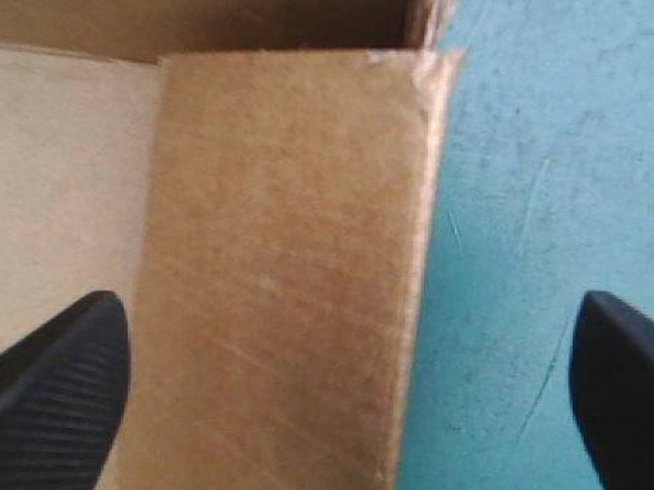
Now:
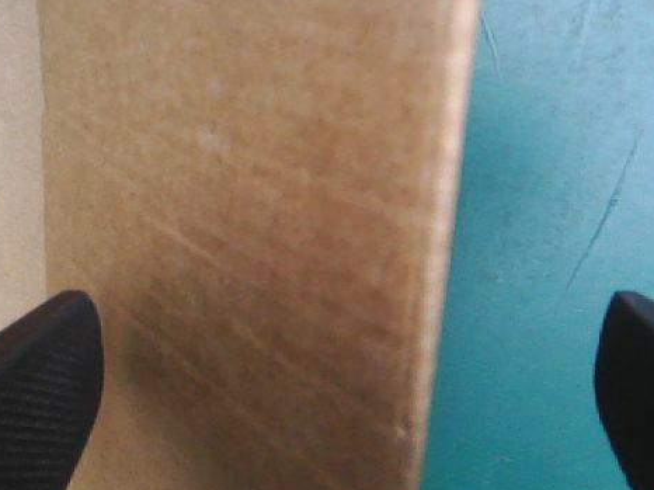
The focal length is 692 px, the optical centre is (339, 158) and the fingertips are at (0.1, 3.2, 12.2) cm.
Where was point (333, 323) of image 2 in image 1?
[340, 404]
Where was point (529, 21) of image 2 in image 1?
[484, 220]
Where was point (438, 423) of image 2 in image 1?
out of view
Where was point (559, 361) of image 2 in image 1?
out of view
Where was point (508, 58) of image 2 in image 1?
[469, 246]
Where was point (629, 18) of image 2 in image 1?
[558, 223]
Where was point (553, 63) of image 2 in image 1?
[503, 253]
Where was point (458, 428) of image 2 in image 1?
out of view
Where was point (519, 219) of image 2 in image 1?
[478, 378]
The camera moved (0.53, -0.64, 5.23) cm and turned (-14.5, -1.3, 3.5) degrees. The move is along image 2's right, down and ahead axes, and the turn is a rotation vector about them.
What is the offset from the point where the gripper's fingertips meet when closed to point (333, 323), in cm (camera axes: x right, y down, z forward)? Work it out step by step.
Match in image 1: (340, 404)
Lens distortion: small
Corrected for the turn = (340, 404) rotated by (14.5, 1.3, -3.5) degrees = (364, 219)
Parallax in y = 219 − 323 = -104 px
Pixels from centre = 219 − 158 = 61 px
Depth = (focal length × move down − pixels from centre × move ahead) / parallax = (692 × (-0.64) − 61 × 5.23) / (-104) = (-442.88 − 319.03) / (-104) = -761.91 / (-104) = 7.3 cm
Right of the camera = (x − centre x) × depth / focal length = (333 − 339) × 7.3 / 692 = -0.1 cm
Down from the camera = (y − centre y) × depth / focal length = (323 − 158) × 7.3 / 692 = 1.7 cm
Offset = (right, down, depth) − fingertips = (-0.1, 1.7, 7.3) − (0.1, 3.2, 12.2) = (-0.2, -1.5, -4.9) cm
Is that point where the fingertips would close? no
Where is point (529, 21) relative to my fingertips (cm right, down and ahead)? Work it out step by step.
Match in image 1: (484, 220)
Lens distortion: small
Corrected for the turn = (484, 220) rotated by (14.5, 1.3, -3.5) degrees = (500, 34)
Parallax in x = 500 − 529 = -29 px
Pixels from centre = 500 − 339 = 161 px
Depth = (focal length × move right − pixels from centre × move ahead) / parallax = (692 × 0.53 − 161 × 5.23) / (-29) = (366.76 − 842.03) / (-29) = -475.27 / (-29) = 16.4 cm
Right of the camera = (x − centre x) × depth / focal length = (529 − 339) × 16.4 / 692 = 4.5 cm
Down from the camera = (y − centre y) × depth / focal length = (21 − 158) × 16.4 / 692 = -3.2 cm
Offset = (right, down, depth) − fingertips = (4.5, -3.2, 16.4) − (0.1, 3.2, 12.2) = (4.4, -6.4, 4.2) cm
Is that point where the fingertips would close? no
